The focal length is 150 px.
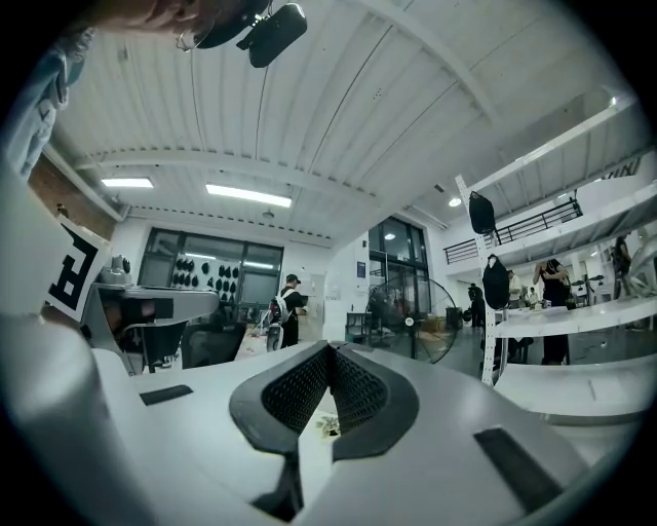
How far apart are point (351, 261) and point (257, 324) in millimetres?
2879

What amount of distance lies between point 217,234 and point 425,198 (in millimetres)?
6883

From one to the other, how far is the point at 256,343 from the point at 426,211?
7.471 meters

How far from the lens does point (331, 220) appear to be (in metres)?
3.152

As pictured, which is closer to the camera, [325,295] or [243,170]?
[243,170]

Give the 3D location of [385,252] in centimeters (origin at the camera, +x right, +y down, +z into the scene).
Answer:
(198.2, -44.2, 529.2)

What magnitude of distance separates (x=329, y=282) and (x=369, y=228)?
149.4 cm

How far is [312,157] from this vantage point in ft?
5.554

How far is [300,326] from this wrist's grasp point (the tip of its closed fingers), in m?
3.050

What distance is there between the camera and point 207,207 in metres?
2.601

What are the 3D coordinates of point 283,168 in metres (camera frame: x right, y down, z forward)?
(-0.602, -1.261, 1.804)

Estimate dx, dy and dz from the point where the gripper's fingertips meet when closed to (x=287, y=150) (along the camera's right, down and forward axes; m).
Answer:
(-0.491, -1.421, 1.467)

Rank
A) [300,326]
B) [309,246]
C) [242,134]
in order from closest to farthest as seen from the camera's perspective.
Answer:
[242,134] → [300,326] → [309,246]

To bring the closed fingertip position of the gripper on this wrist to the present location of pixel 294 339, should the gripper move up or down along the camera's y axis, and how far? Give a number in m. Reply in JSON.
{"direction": "down", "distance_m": 1.122}

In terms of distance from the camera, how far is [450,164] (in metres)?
1.331

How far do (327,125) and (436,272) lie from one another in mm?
6711

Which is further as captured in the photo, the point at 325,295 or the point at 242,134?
the point at 325,295

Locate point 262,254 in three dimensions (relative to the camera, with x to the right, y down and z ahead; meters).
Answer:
(-1.647, -0.255, 3.604)

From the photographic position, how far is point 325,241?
13.088 feet

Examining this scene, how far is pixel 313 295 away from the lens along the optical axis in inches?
123.53

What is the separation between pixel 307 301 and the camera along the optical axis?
3067mm

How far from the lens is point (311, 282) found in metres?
3.199

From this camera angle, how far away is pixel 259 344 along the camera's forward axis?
2.599 meters

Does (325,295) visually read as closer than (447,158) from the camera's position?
No

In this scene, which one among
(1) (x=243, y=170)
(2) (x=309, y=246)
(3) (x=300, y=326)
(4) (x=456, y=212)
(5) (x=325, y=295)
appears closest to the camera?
(1) (x=243, y=170)

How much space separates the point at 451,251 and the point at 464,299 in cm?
247.5

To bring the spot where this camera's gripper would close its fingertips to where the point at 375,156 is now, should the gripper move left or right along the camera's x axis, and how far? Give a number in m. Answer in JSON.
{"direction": "right", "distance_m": 0.567}
